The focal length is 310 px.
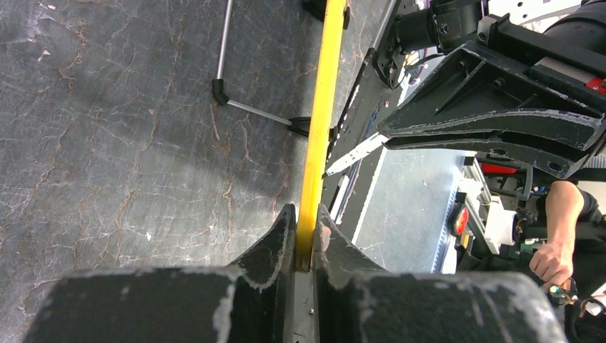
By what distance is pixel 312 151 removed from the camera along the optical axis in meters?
0.11

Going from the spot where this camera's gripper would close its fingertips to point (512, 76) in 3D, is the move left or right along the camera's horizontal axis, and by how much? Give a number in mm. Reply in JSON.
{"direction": "right", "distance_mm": 129}

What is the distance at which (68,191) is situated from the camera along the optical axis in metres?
0.22

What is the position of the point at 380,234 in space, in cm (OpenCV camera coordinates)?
(12.7, 10.8, 54.0)

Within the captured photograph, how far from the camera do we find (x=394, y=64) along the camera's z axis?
523 millimetres

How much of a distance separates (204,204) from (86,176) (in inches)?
3.91

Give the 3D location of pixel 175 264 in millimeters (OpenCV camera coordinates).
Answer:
(-120, 83, 278)

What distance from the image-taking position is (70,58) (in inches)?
8.50

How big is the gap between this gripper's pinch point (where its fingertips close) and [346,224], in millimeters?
326

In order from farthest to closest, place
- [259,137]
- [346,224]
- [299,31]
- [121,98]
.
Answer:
[346,224] → [299,31] → [259,137] → [121,98]

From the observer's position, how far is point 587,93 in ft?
0.54

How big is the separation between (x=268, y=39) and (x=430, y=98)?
0.20m

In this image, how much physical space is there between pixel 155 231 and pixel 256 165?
0.12 m

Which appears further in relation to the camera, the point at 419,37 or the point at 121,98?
the point at 419,37

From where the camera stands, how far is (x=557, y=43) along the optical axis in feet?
0.59

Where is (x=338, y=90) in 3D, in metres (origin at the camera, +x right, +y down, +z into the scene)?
(0.044, -0.118, 0.440)

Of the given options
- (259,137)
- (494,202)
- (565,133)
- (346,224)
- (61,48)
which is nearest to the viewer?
(565,133)

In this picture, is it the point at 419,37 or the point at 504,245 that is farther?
the point at 504,245

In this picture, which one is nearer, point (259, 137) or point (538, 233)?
point (259, 137)

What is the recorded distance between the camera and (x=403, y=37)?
522mm

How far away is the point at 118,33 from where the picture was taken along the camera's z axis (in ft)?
0.78

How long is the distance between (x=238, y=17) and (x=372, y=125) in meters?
0.28

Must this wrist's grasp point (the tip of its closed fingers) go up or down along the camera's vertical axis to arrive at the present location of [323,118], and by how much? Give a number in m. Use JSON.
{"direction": "up", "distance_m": 0.037}

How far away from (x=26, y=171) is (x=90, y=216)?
49mm

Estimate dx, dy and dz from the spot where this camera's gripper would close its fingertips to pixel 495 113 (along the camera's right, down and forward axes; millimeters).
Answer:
(117, -55, 38)

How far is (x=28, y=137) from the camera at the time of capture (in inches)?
7.96

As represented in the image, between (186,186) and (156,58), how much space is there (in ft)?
0.37
